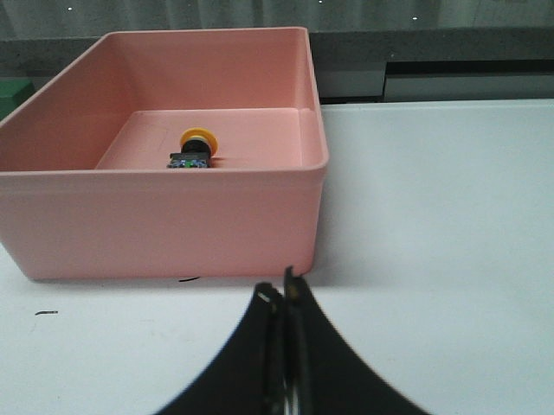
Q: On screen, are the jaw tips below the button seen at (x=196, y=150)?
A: Yes.
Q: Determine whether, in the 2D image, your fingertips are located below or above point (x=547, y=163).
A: Below.
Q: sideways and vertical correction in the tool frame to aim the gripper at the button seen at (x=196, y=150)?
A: 8.2 cm to the left; 3.3 cm down.
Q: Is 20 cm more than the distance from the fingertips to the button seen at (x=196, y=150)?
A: No.
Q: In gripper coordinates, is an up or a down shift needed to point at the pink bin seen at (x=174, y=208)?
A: Down.
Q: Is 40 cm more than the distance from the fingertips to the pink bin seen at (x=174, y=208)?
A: Yes.
